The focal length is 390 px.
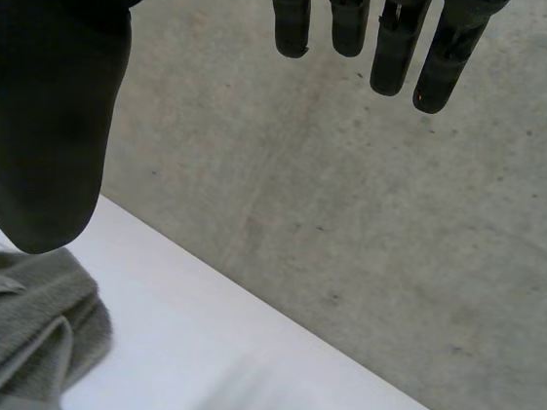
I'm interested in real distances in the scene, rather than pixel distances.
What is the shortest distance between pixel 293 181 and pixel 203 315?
265 millimetres

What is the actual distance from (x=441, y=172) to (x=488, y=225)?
0.104 metres

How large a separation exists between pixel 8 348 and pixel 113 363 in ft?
0.442

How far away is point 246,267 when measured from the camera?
71.1 centimetres

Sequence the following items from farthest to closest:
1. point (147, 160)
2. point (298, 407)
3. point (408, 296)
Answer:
point (147, 160) > point (408, 296) > point (298, 407)

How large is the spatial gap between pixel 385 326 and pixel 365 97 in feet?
1.238

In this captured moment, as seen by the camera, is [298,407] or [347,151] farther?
[347,151]

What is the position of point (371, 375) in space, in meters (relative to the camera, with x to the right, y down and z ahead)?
(0.161, 0.279, 0.637)

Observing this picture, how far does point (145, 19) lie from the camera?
0.751 m

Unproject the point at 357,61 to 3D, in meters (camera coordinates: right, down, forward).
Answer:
(0.138, -0.236, 0.623)

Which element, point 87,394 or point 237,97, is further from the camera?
point 237,97

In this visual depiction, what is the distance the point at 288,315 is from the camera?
2.260ft

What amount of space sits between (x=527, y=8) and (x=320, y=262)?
49.4 centimetres

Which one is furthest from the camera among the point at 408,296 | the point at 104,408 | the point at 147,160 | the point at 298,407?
the point at 147,160

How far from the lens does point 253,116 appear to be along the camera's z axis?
0.689 meters

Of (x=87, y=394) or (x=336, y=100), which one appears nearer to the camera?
(x=87, y=394)

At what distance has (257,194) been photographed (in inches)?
27.39

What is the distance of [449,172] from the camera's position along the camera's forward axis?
589 millimetres

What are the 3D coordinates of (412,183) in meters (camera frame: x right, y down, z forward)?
(0.221, -0.034, 0.608)

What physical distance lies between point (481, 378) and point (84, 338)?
0.565 m

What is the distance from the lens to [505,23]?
54.9cm

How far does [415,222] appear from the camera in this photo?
61.0 cm

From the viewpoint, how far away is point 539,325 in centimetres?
56.3
